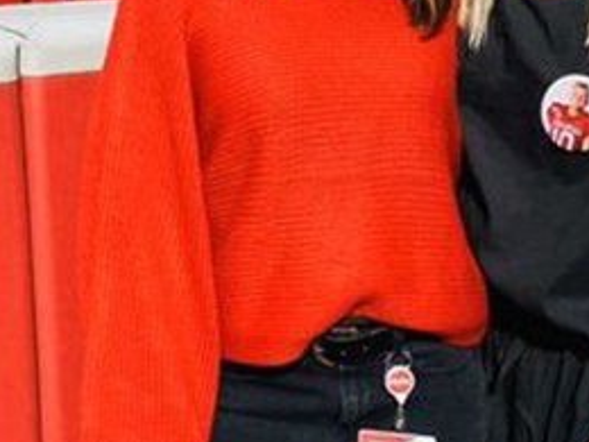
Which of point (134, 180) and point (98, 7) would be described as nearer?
point (134, 180)

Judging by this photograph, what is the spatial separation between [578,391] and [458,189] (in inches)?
13.4

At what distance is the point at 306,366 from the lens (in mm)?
1736

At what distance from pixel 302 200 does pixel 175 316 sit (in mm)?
211

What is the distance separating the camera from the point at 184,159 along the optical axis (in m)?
1.65

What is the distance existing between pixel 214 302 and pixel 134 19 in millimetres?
364

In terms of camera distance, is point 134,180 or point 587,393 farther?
point 587,393

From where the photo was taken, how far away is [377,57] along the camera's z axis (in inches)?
67.7

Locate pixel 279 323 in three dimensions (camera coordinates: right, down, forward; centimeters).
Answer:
(-2, 13, 169)

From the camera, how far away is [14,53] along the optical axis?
1.89 m

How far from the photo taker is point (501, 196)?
6.09ft

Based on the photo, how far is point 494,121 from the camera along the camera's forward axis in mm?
1842

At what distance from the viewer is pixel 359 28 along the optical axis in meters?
1.72

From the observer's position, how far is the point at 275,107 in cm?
167

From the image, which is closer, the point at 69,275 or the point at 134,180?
the point at 134,180

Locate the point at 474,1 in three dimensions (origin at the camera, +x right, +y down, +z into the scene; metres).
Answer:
(0.25, -0.31, 1.83)

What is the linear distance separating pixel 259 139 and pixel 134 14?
22 cm

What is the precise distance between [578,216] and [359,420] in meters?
0.41

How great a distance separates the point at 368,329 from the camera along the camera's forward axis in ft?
5.72

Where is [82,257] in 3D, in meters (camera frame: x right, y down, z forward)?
(-0.26, 0.04, 1.67)

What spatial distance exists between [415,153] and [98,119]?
16.1 inches
